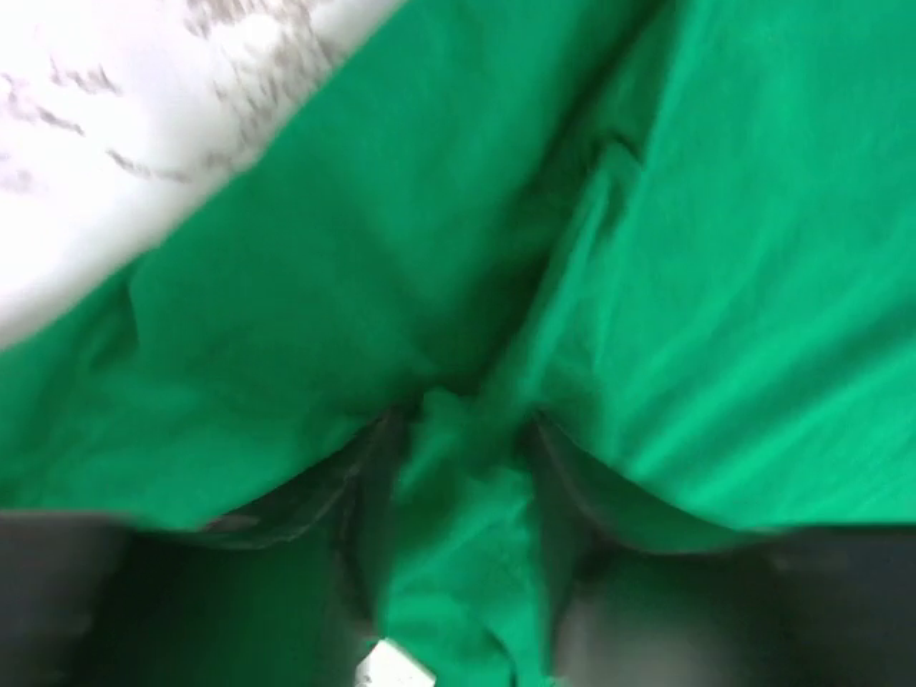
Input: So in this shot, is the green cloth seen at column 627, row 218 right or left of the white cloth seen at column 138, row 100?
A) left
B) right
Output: B
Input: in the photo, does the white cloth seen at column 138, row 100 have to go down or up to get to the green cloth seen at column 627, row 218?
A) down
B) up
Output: A
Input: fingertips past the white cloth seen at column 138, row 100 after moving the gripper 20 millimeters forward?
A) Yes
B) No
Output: B
